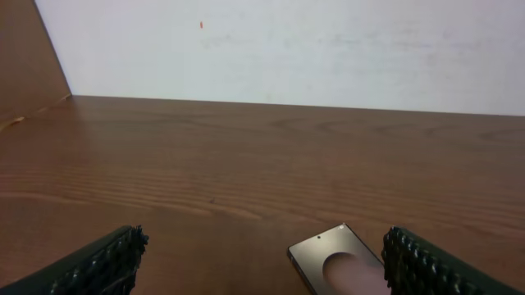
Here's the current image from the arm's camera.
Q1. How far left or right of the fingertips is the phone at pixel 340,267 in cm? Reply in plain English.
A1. Estimate: 7.3 cm right.

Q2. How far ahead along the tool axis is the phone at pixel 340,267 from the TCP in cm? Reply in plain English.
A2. Roughly 10.8 cm.

